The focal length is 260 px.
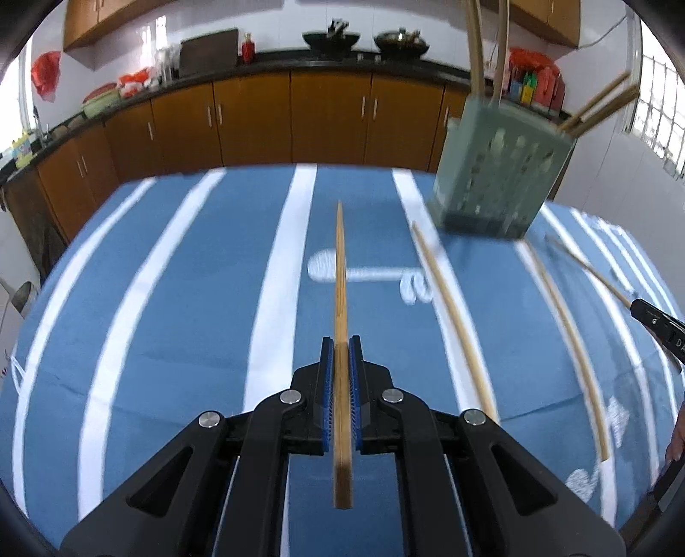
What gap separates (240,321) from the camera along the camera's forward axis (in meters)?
0.18

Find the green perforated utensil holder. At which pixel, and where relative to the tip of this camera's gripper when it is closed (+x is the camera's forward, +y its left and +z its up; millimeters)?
[501, 180], offset (83, -158, 131)

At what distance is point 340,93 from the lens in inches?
40.56

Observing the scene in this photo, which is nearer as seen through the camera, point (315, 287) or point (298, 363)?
point (298, 363)

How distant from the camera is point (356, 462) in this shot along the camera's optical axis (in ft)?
0.39

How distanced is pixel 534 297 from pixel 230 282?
0.911ft

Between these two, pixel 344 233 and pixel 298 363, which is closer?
pixel 298 363

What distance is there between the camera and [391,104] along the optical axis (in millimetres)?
1084

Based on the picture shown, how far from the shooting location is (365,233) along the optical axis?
25.2 cm

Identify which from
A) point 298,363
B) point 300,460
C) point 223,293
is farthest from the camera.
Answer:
point 223,293

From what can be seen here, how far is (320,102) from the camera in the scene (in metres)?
1.06

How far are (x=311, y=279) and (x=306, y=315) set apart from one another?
34 millimetres

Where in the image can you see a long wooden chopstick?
[339,274]

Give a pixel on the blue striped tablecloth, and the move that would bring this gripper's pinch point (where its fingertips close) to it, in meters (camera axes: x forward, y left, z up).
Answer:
[193,300], offset (0.054, 0.116, 0.017)

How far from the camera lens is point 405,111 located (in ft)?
3.64

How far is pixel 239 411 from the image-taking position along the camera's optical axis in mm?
134

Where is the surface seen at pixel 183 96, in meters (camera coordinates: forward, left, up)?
(0.896, 0.783, 0.895)

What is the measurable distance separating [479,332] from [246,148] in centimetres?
136.8

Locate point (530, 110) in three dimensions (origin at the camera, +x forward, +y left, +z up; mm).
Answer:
(1044, -1139, 1010)

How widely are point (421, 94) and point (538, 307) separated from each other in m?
1.28
